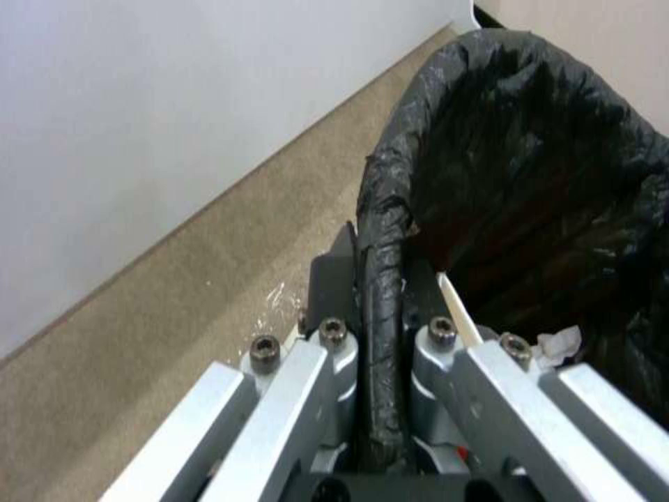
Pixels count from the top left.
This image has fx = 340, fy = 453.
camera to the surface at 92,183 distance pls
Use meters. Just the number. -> 0.406
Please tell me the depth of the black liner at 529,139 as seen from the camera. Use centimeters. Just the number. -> 17.2
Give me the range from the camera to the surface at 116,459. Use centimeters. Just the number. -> 42.7
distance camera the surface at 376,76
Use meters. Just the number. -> 0.917
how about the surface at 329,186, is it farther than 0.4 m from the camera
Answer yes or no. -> yes
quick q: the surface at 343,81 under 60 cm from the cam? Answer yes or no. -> no
